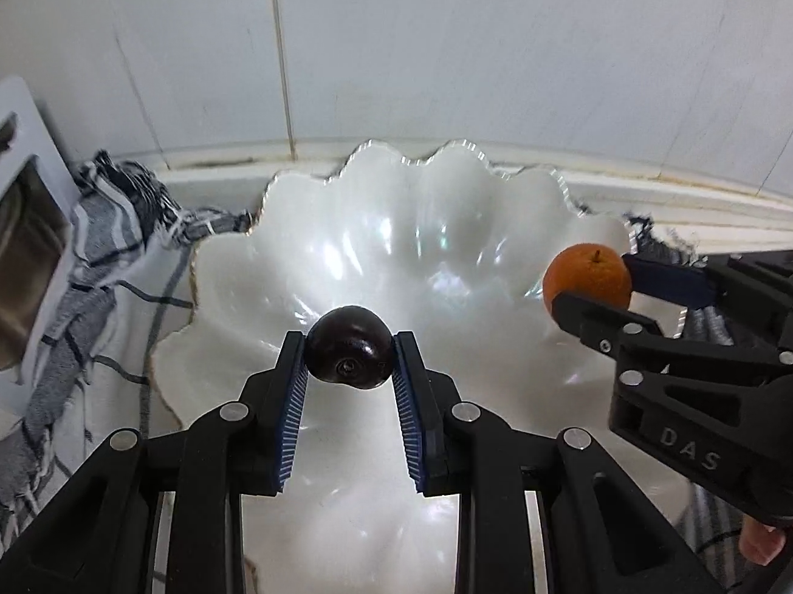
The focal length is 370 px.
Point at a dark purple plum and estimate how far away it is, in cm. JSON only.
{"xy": [350, 348], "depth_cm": 10.8}
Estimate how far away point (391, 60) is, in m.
0.21
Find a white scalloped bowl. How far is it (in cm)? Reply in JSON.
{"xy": [414, 223], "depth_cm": 24.4}
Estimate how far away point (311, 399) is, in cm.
19.0
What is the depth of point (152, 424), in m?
0.19
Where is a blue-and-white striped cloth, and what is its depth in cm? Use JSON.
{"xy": [104, 272], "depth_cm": 22.7}
